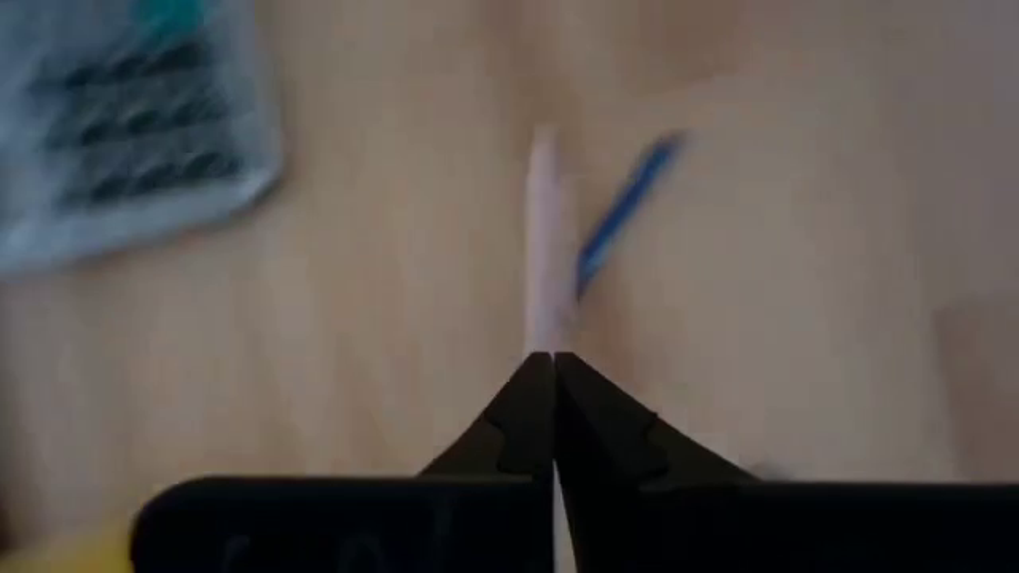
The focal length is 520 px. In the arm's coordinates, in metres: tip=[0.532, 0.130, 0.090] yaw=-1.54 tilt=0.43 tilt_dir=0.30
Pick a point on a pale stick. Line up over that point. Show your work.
Pale stick: at (543, 325)
Going straight down, the gripper lands at: (568, 355)
Gap right in the picture ≈ -0.010 m
Gap up in the picture ≈ 0.011 m
Picture right, in the arm's axes = (cos(yaw), sin(yaw)) = (cos(-1.54), sin(-1.54)) = (0.031, -1.000)
Picture up, in the arm's axes = (-sin(yaw), cos(yaw)) = (1.000, 0.031)
Move = gap right * picture right + gap up * picture up = -0.010 * (0.031, -1.000) + 0.011 * (1.000, 0.031) = (0.011, 0.010) m
Target = tip + move = (0.532, 0.130) + (0.011, 0.010) = (0.543, 0.140) m
Distance to move = sqrt(0.011^2 + 0.010^2) = 0.015 m
Lined up to begin with (within 0.02 m)? 0.015 < 0.02, so yes
